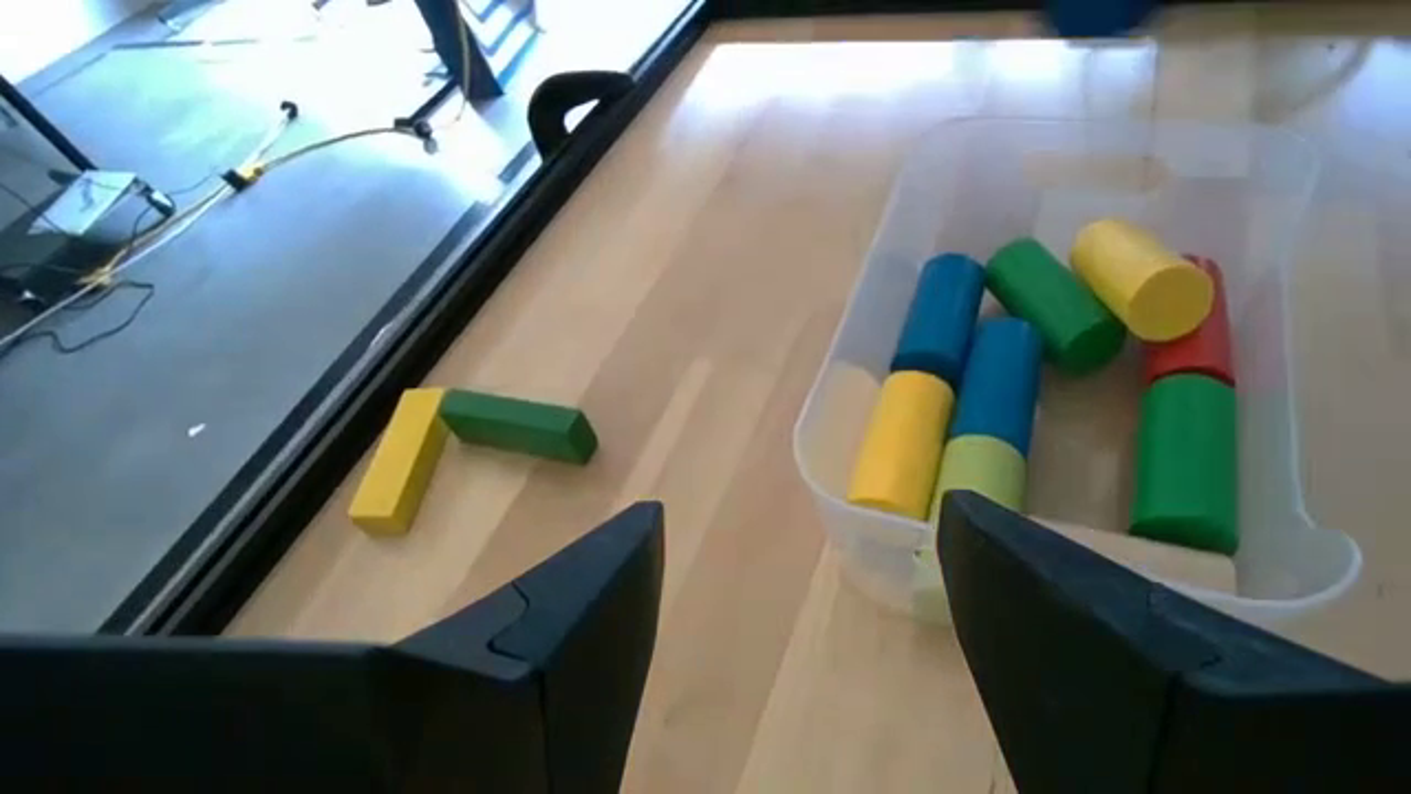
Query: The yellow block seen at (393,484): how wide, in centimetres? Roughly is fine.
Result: That'd be about 3 cm.
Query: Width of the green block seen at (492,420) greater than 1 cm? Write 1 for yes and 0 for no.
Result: 1
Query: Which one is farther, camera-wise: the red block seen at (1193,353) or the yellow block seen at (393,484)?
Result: The yellow block is more distant.
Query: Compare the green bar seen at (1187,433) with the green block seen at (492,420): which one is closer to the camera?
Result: It's the green bar.
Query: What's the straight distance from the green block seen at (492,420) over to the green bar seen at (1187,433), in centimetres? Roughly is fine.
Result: They're about 28 cm apart.
